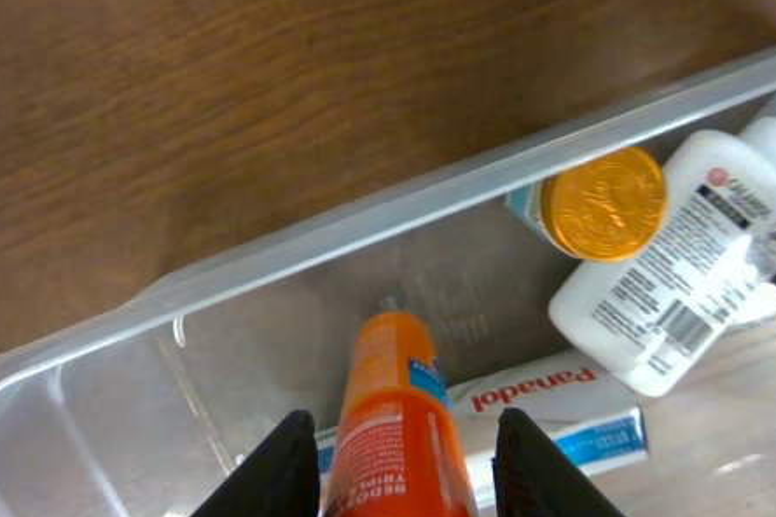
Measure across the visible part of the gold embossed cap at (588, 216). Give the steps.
Actual span ≈ 4.0 cm
Endpoints: (547, 232), (665, 189)
Span in the image = √((665 − 547)² + (232 − 189)²) = 126 px
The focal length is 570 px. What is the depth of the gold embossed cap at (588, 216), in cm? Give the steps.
Distance = focal length × actual span / span in the image = 570 × 4.0 / 126 = 18.1 cm
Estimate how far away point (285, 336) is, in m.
0.235
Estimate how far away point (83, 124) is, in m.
0.212
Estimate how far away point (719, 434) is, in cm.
26.7
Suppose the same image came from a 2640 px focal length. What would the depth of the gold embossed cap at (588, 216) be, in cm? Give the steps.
Distance = focal length × actual span / span in the image = 2640 × 4.0 / 126 = 83.8 cm
